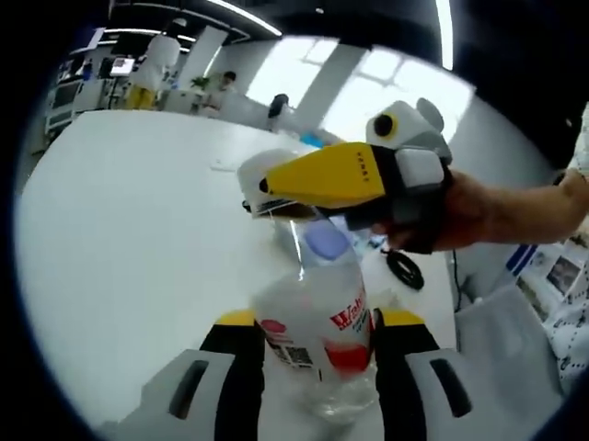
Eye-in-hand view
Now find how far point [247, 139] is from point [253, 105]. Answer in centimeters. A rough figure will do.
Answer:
around 104 cm
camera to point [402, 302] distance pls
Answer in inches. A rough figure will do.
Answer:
around 11 in
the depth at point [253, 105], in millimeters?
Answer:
around 1389 mm
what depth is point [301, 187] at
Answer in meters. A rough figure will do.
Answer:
around 0.07 m
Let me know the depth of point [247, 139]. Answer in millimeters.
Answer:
around 674 mm
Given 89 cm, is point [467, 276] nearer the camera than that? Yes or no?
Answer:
no
